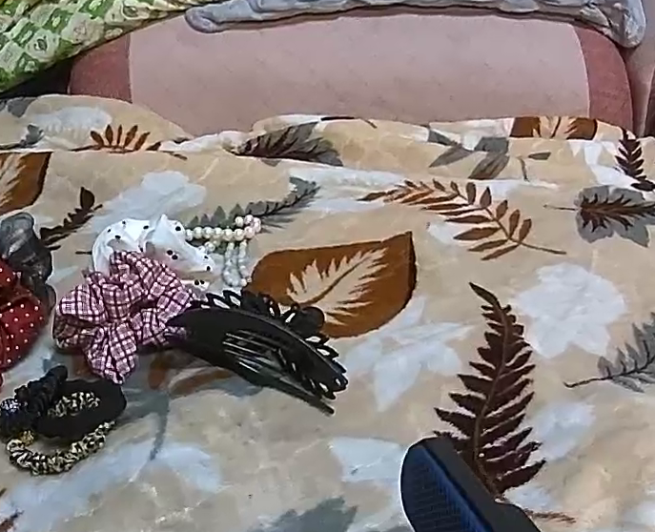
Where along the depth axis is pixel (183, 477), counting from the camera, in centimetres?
25.3 centimetres
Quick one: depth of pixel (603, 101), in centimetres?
76.2 centimetres
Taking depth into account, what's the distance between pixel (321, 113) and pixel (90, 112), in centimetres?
29.1 centimetres
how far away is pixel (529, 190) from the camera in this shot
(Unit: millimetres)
610 millimetres
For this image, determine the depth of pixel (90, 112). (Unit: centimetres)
66.8 centimetres
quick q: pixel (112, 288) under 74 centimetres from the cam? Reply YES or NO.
YES
